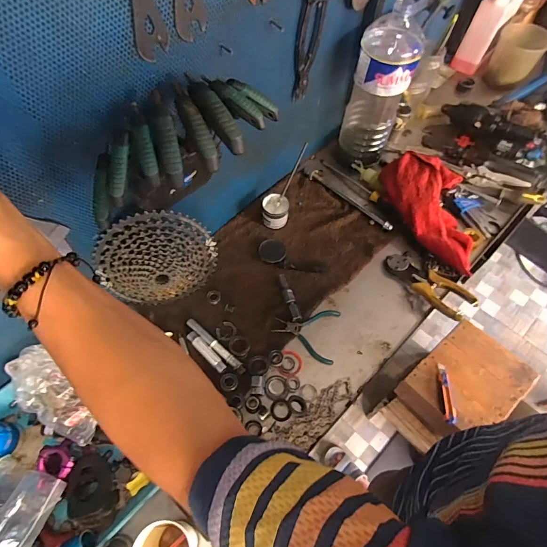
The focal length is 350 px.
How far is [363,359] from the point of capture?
60.4 cm

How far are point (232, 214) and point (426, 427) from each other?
37.61 inches

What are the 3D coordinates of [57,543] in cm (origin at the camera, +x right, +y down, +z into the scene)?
(-30.4, 38.1, 44.9)

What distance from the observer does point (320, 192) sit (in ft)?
2.601

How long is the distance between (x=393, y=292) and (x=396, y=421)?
0.841 meters

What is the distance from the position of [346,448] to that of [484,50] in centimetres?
133.4

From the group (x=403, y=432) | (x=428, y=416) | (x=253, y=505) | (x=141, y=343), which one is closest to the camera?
(x=253, y=505)

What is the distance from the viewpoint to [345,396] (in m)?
0.571

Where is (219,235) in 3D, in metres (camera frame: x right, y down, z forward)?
(-0.118, -0.078, 0.743)

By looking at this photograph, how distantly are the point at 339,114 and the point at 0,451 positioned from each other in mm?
897

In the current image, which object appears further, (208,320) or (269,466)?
(208,320)

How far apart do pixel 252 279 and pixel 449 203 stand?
1.470ft

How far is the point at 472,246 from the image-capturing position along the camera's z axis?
2.319 ft

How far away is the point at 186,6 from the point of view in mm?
411

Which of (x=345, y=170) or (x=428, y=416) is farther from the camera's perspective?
(x=428, y=416)

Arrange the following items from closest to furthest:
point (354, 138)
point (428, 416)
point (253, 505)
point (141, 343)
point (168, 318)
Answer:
point (253, 505) < point (141, 343) < point (168, 318) < point (354, 138) < point (428, 416)

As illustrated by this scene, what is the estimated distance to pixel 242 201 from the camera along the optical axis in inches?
28.92

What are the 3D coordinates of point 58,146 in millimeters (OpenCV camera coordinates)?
(-248, -144, 397)

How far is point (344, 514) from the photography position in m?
0.175

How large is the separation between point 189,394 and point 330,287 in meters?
0.457

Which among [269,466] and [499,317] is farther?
[499,317]

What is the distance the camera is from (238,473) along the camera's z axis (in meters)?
0.211

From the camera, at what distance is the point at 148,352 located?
0.257 meters
